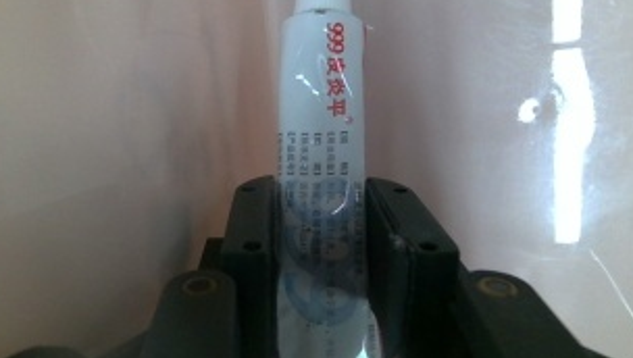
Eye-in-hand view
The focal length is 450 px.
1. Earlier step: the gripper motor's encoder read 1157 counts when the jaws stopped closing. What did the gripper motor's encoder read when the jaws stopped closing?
1157 counts
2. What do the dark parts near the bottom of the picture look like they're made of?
They look like black plastic.
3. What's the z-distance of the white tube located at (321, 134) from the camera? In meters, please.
0.090 meters
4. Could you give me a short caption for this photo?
White tube with red lettering between gripper jaws
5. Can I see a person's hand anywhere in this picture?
No, there is no human hand in view.
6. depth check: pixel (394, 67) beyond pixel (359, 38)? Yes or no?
yes
